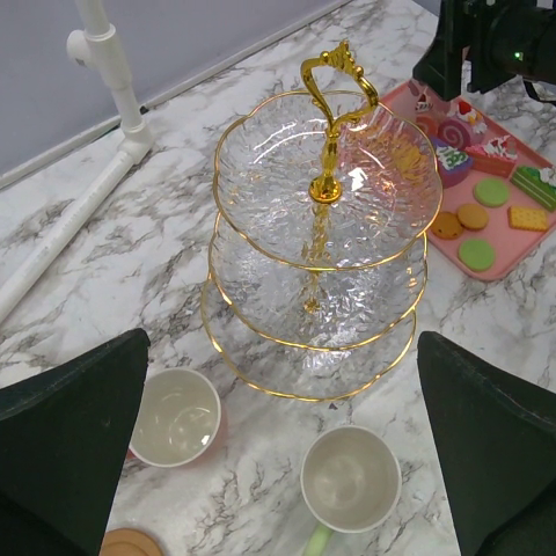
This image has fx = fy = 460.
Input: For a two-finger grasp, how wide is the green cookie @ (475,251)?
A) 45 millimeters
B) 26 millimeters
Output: A
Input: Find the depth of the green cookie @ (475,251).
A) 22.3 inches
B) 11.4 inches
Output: A
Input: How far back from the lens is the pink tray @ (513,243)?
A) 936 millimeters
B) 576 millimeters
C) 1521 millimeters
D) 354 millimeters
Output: B
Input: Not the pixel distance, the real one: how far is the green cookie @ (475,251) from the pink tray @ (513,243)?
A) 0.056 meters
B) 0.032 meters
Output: A
